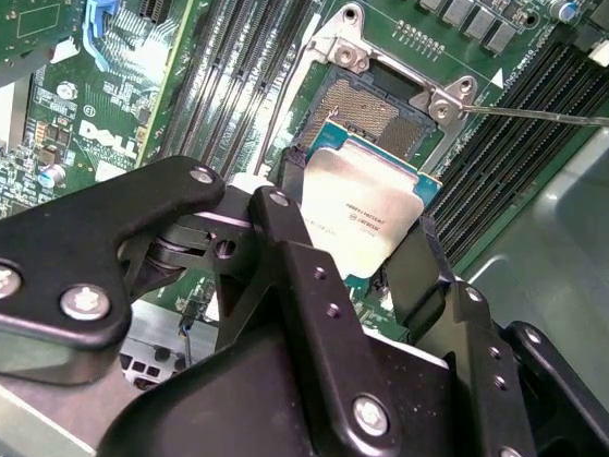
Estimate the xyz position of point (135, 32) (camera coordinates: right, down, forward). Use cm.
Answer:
(-6.7, -7.8, 17.3)

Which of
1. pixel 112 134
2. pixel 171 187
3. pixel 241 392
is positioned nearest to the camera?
pixel 241 392

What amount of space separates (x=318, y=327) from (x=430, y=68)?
14.0cm

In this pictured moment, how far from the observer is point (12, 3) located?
0.385ft

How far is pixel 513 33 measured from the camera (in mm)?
160

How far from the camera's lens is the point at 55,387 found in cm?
6.1

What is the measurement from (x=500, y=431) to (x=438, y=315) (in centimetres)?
4.7

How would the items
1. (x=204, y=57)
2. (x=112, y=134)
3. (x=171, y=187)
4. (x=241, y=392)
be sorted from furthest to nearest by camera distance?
(x=112, y=134), (x=204, y=57), (x=171, y=187), (x=241, y=392)

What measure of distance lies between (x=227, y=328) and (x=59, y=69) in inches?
5.81

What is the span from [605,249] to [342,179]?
11.1 cm

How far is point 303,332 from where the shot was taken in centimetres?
7.2

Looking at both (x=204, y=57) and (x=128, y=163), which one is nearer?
(x=204, y=57)

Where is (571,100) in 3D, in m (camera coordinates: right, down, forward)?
(0.112, -0.053, 0.175)

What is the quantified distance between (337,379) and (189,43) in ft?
0.452

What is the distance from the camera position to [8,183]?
0.216m

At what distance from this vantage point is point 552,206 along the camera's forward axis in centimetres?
19.7

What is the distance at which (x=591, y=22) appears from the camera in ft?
0.517

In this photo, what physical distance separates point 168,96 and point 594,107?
0.571 ft

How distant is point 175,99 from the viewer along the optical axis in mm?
180

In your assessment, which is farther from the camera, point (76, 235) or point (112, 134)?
point (112, 134)

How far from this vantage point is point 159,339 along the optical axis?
11.69 inches

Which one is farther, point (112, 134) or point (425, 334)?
point (112, 134)

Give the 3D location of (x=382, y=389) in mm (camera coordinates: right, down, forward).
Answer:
(12, 25, 67)
